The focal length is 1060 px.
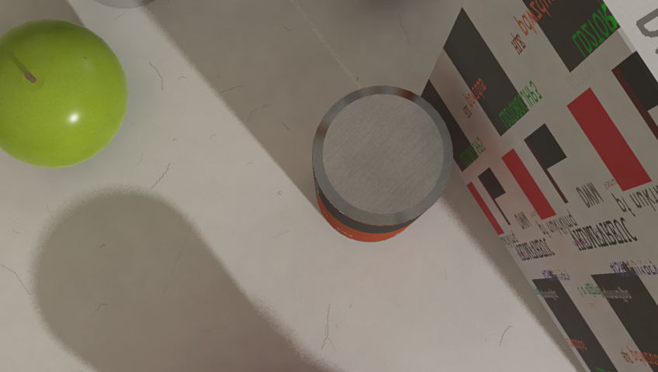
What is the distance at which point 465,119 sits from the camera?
44.0 cm

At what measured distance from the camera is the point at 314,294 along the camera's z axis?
0.522 m

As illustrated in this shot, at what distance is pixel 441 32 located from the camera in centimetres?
53.6

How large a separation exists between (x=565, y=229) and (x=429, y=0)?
0.187m

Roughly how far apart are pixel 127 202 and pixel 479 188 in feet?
0.568

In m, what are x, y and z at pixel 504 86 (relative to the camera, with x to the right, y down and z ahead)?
(0.059, -0.033, 0.355)

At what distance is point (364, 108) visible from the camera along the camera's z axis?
0.396 m

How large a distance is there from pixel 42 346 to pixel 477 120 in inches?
9.66

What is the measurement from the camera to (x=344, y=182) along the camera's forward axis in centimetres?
39.3

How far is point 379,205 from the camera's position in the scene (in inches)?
15.45

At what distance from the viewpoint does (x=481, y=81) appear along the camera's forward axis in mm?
380

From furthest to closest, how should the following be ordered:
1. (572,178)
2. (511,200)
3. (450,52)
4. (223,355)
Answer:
(223,355) → (511,200) → (450,52) → (572,178)

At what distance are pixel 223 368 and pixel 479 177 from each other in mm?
156

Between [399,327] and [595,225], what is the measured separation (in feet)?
0.615

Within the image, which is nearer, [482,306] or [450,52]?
[450,52]

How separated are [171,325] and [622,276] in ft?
0.801

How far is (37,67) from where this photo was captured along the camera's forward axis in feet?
1.538

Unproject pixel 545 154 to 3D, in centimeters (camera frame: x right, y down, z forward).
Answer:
(7.3, -1.1, 35.7)

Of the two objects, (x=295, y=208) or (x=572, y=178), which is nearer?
(x=572, y=178)

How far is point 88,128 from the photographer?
1.571 feet

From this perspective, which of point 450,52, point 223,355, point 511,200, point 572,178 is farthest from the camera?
point 223,355

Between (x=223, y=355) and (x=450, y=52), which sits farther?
(x=223, y=355)

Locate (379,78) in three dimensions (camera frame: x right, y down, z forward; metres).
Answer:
(0.025, -0.054, 0.533)
